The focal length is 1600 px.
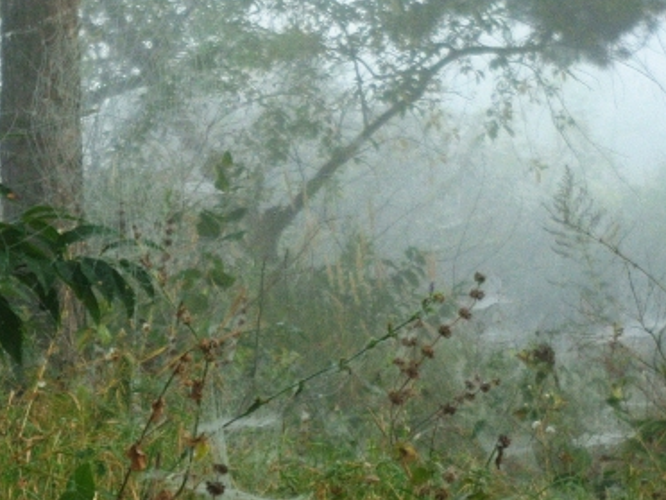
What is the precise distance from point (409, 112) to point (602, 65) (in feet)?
5.91

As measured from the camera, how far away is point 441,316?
10693 millimetres

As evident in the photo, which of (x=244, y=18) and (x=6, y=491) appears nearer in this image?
(x=6, y=491)

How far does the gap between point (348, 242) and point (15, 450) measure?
684 cm

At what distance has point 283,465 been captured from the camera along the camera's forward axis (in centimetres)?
443

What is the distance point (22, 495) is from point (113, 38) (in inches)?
403

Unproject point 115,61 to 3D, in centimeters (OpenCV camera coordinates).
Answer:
(-180, -156, 1324)

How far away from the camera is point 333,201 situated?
13840 mm

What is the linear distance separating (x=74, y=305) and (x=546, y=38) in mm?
8970

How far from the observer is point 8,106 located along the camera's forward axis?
25.4 feet

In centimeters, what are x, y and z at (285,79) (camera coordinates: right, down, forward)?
(-41, -144, 1367)

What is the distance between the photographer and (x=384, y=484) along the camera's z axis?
4.04 meters

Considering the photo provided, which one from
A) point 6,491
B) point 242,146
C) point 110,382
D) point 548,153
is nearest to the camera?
point 6,491

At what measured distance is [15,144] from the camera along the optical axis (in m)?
7.66

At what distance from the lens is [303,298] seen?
10.7 meters

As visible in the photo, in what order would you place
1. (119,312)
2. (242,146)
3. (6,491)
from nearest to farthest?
(6,491), (119,312), (242,146)

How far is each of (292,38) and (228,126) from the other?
1205 millimetres

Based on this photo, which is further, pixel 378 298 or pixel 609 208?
pixel 609 208

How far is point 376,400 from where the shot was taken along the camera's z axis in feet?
23.5

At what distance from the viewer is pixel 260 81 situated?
1353 cm

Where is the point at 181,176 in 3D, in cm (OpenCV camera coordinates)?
(-95, -46, 1004)

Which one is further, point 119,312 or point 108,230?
point 119,312

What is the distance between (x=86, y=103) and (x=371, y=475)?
907 centimetres
